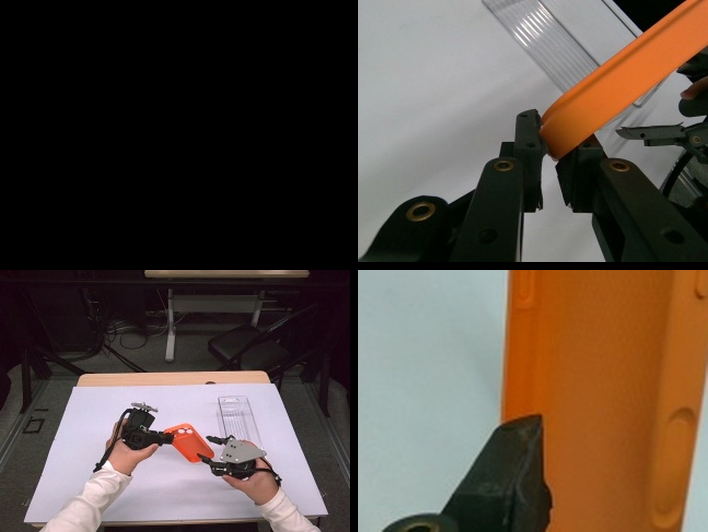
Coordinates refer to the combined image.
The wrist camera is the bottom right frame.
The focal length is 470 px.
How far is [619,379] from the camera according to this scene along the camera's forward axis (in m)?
0.12

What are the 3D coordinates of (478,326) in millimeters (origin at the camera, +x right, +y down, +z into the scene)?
(-40, -56, 366)

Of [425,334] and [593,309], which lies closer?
[593,309]

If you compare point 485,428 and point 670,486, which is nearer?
point 670,486

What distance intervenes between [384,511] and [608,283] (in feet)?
0.54

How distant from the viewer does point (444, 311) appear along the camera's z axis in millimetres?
369

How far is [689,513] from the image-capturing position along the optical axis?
271 millimetres

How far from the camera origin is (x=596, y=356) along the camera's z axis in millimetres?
131

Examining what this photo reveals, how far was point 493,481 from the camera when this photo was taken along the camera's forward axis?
0.07m

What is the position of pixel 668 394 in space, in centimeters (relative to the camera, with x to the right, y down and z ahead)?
(2.8, -0.1, 9.3)

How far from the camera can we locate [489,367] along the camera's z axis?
0.33m

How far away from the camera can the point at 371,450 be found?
257mm

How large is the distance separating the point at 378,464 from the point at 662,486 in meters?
0.19

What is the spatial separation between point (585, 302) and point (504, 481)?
75 millimetres

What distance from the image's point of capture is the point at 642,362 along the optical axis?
4.52 inches

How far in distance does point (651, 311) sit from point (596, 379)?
2.8 cm

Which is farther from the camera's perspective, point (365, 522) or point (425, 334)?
point (425, 334)
